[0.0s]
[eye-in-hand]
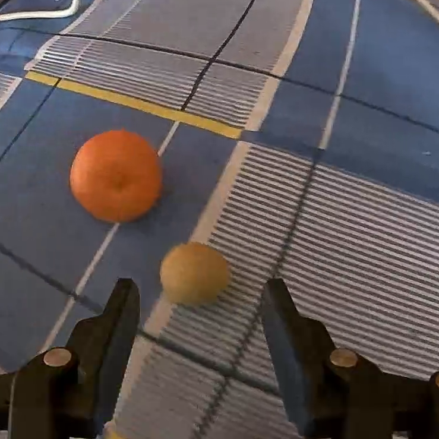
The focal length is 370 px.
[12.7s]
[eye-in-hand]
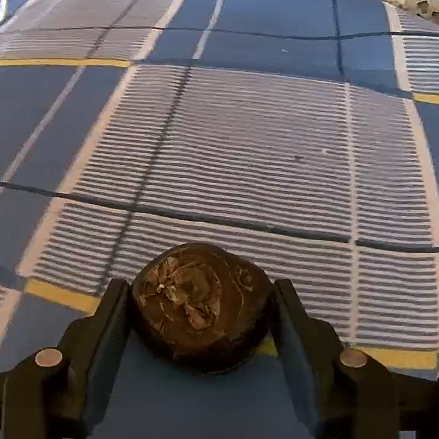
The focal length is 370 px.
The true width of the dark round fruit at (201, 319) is 42 mm.
